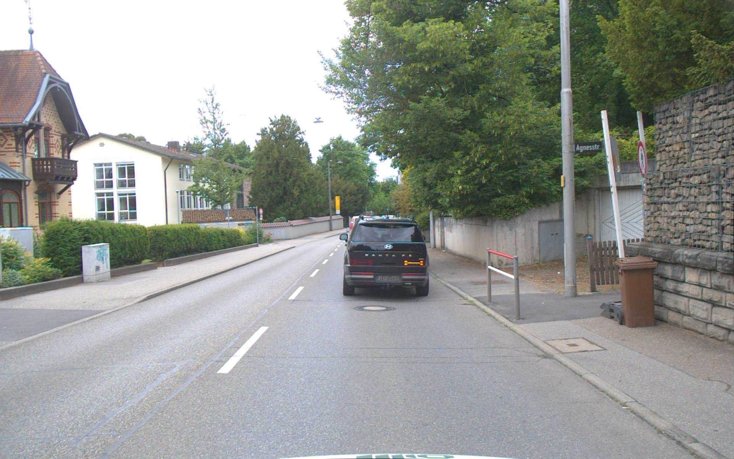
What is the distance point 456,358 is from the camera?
7.34 metres

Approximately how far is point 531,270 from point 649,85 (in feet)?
30.1

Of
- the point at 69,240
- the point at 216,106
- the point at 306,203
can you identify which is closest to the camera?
the point at 69,240

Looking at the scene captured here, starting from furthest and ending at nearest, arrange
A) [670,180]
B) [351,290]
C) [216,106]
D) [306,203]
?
[306,203], [216,106], [351,290], [670,180]

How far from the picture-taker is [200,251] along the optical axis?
33.1 meters

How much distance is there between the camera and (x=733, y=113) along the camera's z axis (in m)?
7.64

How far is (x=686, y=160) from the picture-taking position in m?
8.69

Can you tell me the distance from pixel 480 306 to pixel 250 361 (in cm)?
579

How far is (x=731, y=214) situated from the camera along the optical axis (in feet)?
24.2

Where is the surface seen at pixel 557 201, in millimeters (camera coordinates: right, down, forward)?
(5907, -751, 19748)

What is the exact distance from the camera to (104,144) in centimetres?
6012

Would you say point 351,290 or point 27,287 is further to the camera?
point 27,287

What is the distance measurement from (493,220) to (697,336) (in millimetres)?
12001

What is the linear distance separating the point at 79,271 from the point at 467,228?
1380 cm

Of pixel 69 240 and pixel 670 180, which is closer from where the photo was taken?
pixel 670 180

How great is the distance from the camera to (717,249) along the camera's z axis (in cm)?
769

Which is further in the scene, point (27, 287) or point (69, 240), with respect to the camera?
point (69, 240)

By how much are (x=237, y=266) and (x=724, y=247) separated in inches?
824

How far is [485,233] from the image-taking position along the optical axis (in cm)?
2097

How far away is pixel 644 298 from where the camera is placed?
8.48 m

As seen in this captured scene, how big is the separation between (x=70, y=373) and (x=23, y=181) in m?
28.1

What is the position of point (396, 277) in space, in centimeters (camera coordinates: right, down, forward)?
(48, 101, 1262)

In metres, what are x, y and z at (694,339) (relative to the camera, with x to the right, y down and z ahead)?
(3.92, 1.32, 7.54)
